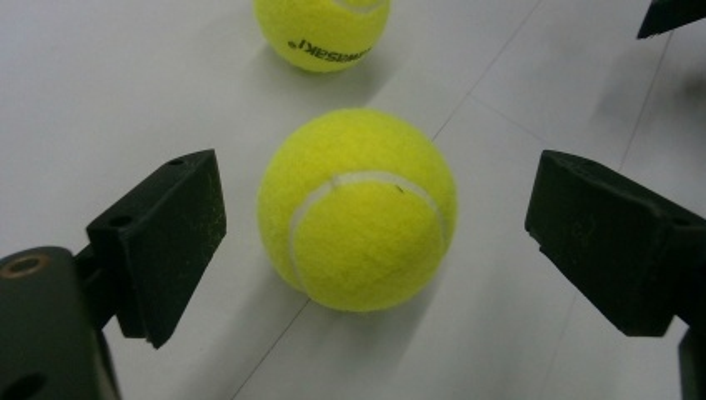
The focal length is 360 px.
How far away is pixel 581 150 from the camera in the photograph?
0.200 meters

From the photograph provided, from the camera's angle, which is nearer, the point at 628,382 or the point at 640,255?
the point at 640,255

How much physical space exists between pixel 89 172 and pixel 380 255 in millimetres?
131

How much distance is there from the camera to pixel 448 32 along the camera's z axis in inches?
9.15

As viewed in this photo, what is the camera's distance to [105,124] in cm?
16.1

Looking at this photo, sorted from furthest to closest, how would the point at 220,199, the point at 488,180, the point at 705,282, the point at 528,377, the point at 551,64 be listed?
1. the point at 551,64
2. the point at 488,180
3. the point at 528,377
4. the point at 220,199
5. the point at 705,282

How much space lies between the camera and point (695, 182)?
0.201 metres

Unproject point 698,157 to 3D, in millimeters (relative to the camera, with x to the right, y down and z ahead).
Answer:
(206, -25, 212)

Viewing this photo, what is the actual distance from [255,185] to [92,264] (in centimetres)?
9.5

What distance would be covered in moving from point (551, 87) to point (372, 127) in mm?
175

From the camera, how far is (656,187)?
0.195 metres

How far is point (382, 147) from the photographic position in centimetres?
9.9

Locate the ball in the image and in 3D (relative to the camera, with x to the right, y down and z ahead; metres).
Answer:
(358, 207), at (0.002, 0.002, 0.093)

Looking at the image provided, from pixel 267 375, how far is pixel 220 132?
0.351 ft

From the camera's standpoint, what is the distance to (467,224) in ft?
0.542

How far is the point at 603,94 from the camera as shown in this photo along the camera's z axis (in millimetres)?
227

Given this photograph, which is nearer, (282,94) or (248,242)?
(248,242)

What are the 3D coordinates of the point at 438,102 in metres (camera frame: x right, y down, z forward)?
(0.049, -0.054, 0.201)
